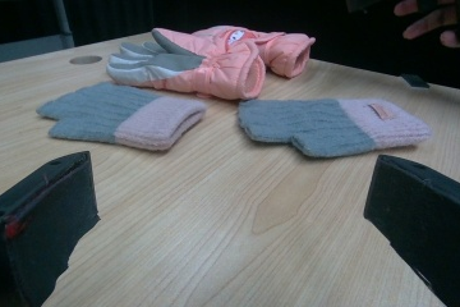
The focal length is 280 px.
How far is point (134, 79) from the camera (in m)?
0.33
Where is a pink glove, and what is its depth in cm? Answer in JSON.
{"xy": [284, 47], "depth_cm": 35.5}
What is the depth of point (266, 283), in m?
0.14
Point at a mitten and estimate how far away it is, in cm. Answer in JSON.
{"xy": [109, 113], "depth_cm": 26.8}
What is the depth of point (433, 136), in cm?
25.8
